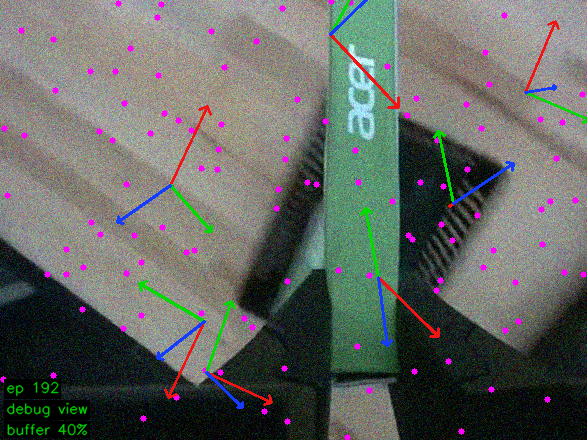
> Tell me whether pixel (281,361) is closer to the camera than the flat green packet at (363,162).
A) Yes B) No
A
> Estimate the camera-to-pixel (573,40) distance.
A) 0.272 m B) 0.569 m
A
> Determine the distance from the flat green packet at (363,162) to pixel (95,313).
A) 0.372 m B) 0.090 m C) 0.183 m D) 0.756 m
A
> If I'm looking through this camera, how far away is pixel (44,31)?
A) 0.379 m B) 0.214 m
A
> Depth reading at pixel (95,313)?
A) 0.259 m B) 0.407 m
B
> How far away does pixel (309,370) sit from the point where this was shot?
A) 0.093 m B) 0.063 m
B
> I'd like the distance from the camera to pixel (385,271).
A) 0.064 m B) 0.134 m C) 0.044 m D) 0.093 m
D
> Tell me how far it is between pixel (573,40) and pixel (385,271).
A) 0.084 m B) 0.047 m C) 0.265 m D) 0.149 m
C
